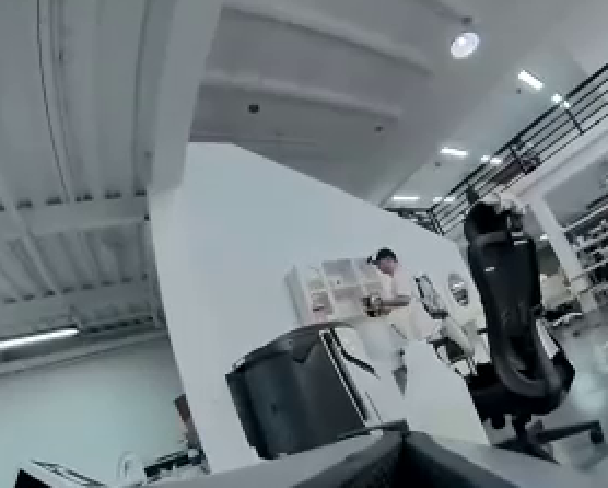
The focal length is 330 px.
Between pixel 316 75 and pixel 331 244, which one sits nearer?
pixel 331 244

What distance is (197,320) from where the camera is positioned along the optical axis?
213.9 centimetres

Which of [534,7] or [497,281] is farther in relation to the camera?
[534,7]

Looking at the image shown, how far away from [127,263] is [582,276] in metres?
6.629

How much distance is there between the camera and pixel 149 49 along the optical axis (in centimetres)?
172.6

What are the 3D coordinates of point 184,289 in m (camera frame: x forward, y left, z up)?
(2.197, 0.783, -0.288)

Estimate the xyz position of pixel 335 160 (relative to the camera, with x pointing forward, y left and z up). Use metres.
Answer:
(7.954, -0.713, 2.013)

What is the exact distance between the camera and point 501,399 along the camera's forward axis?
0.969 metres

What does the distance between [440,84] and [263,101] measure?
3.708 metres

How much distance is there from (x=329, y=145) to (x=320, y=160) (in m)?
0.407

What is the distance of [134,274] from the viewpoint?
403.7cm

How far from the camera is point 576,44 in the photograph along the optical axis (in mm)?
4197

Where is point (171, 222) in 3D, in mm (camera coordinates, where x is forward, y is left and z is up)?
(2356, 922, 155)

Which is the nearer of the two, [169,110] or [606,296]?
[169,110]

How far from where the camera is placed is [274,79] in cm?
583.9

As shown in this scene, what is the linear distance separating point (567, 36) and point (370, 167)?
17.338 feet

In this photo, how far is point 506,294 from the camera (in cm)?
105.7

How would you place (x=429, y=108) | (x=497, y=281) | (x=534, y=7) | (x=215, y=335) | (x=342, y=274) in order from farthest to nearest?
(x=429, y=108) → (x=534, y=7) → (x=342, y=274) → (x=215, y=335) → (x=497, y=281)

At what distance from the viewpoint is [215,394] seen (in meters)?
1.959

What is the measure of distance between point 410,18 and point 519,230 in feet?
18.635

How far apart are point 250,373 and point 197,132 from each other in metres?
5.571

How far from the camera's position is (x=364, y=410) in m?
1.693

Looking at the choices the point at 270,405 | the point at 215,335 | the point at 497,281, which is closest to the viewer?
the point at 497,281
